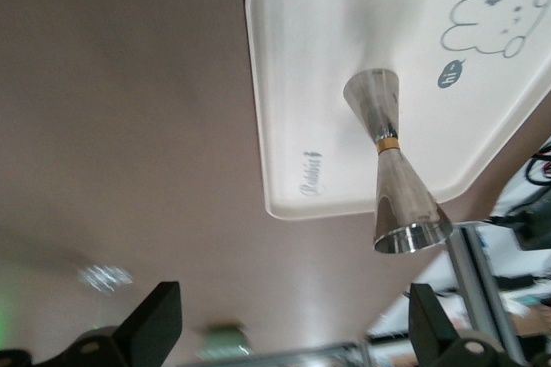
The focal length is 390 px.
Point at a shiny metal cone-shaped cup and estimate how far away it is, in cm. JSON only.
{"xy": [412, 222], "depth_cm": 20.5}
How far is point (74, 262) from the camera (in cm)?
48.6
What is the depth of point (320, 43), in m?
0.24
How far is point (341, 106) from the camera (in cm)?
29.4
